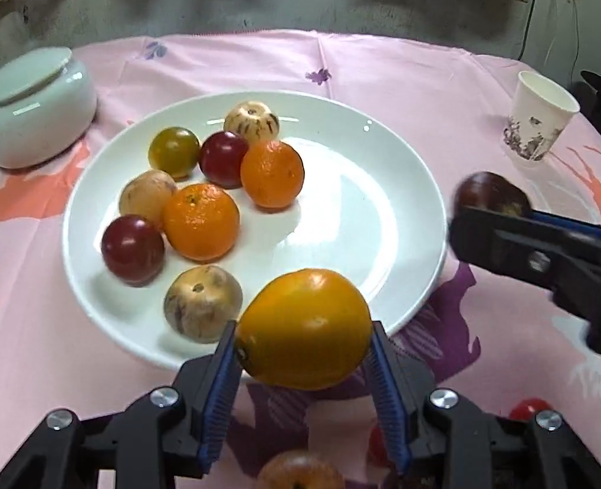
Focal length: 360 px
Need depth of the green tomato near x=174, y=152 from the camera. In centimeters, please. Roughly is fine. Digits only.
25

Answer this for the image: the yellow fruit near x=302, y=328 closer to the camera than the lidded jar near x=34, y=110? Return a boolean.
true

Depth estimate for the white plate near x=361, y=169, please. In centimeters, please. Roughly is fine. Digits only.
28

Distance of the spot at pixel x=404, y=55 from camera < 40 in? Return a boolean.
true

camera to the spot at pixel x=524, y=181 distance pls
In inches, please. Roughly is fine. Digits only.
12

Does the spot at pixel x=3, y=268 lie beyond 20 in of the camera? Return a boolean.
false

